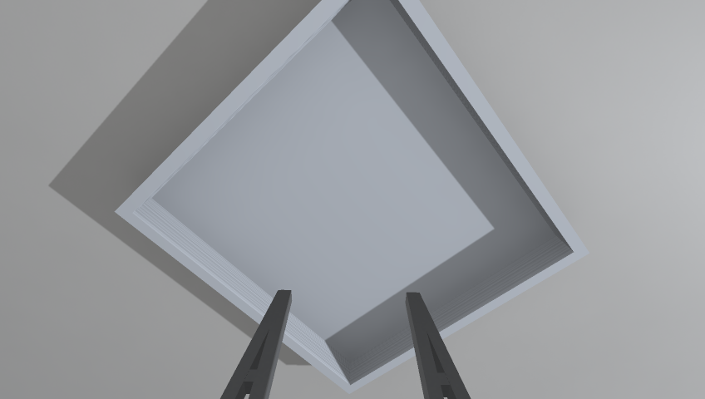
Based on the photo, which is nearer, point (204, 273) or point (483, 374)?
point (204, 273)

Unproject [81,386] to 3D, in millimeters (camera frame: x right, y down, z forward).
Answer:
(-196, 136, 247)

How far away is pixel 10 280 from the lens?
20.8 centimetres

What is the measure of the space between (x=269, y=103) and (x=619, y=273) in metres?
0.23

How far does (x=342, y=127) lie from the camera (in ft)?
0.55

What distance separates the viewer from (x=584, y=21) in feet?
0.50

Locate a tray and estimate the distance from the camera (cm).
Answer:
(357, 191), 18.1 cm

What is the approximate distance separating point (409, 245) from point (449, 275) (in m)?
0.03

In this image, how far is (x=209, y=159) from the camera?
174 mm

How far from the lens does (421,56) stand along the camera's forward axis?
0.506ft

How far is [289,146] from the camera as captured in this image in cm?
17.1

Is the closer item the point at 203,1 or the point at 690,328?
the point at 203,1

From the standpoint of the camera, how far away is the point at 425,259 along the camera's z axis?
0.20 metres

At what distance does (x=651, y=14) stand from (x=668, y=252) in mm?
136

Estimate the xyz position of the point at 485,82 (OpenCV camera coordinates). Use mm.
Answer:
(63, -55, 162)

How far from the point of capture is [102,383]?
24.6cm

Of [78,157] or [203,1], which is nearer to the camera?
[203,1]

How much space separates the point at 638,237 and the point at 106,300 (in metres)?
0.32
